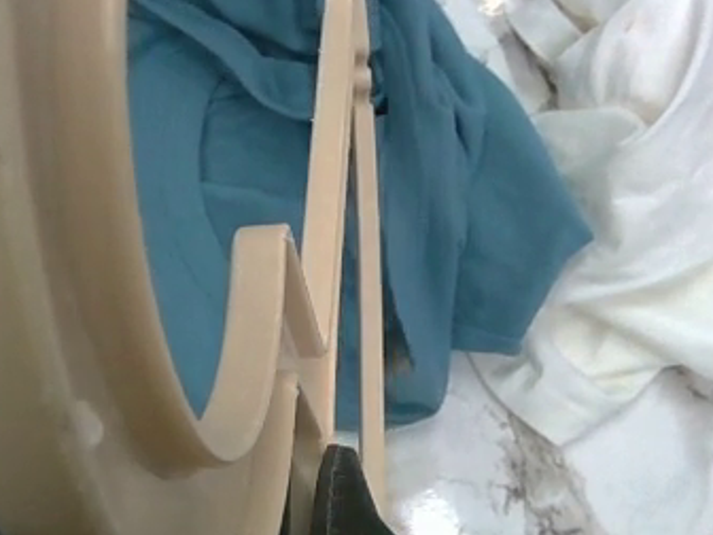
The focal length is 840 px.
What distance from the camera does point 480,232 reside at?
15.41 inches

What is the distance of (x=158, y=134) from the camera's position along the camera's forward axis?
423 millimetres

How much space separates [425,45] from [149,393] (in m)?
0.361

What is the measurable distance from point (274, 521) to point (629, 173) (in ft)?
1.014

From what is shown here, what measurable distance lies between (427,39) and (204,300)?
161 millimetres

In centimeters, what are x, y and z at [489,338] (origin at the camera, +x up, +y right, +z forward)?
(-3.3, 6.1, 38.7)

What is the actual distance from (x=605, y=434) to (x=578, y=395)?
31 millimetres

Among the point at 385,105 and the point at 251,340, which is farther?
the point at 385,105

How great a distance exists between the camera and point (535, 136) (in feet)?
1.305

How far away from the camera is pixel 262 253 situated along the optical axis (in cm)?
10.8

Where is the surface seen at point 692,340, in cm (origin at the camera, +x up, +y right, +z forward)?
(-3.5, 16.1, 39.7)

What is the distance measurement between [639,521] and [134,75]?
0.335 metres

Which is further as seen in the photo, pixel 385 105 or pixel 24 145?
pixel 385 105

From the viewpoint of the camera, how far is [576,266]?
0.386 metres

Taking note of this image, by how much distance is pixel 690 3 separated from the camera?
377mm

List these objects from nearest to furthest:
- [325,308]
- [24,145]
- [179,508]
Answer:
1. [24,145]
2. [179,508]
3. [325,308]

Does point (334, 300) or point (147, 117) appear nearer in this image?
point (334, 300)

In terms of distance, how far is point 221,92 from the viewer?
0.429m

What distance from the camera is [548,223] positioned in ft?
1.248

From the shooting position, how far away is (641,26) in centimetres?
38.0

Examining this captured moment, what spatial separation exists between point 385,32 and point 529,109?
10.1cm

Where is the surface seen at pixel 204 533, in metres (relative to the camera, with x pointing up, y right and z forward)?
(-0.025, -0.014, 0.077)

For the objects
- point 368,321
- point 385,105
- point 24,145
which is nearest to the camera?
point 24,145
